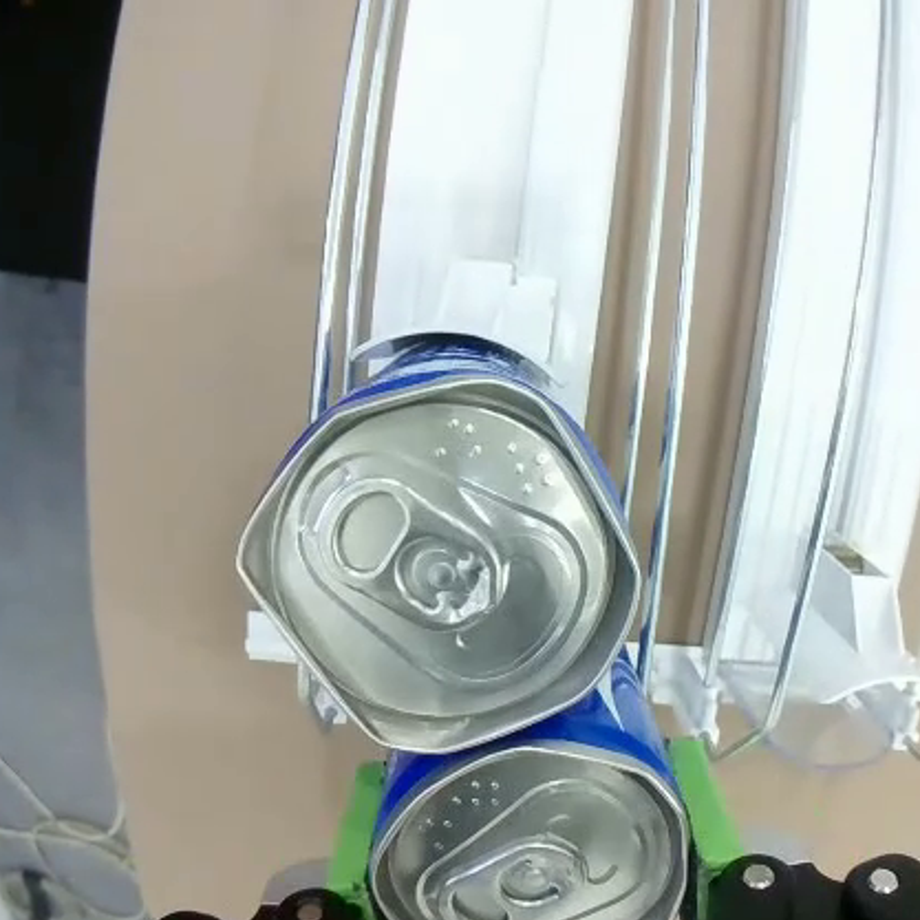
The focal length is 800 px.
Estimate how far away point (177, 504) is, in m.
0.245
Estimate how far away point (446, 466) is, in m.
0.103
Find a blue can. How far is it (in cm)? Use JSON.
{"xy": [532, 888], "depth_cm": 11.4}
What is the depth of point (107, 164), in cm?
21.2
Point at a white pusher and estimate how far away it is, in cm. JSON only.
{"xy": [501, 298], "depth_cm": 21.5}
